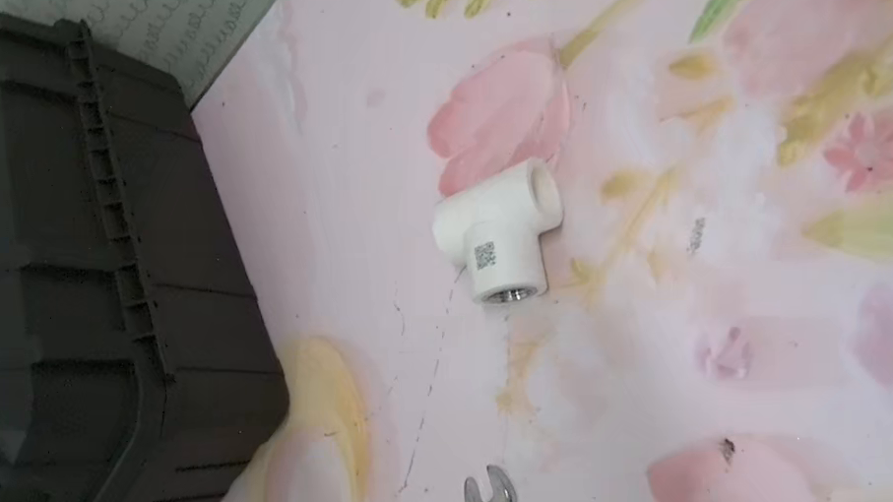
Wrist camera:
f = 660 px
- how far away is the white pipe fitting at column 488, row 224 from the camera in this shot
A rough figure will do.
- 32 centimetres
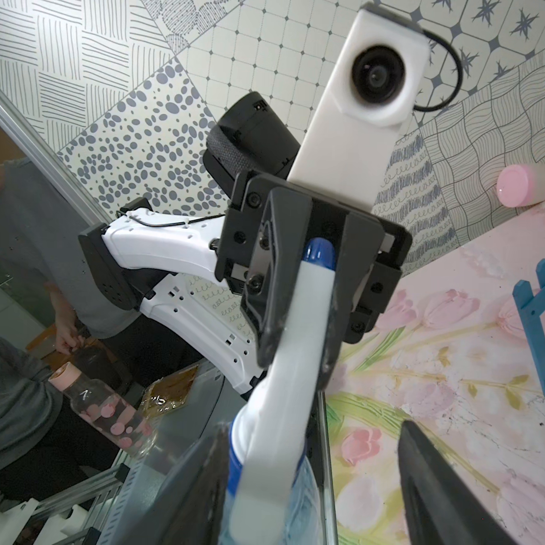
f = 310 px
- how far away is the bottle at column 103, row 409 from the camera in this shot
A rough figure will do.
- 68 centimetres
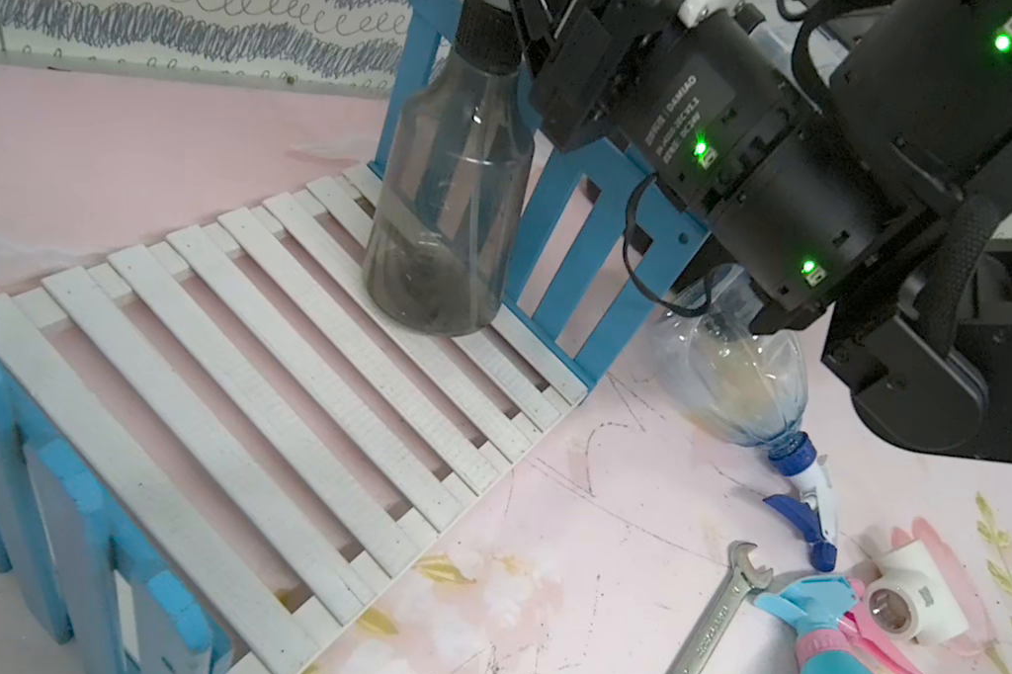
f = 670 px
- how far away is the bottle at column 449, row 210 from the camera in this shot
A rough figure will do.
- 33 centimetres
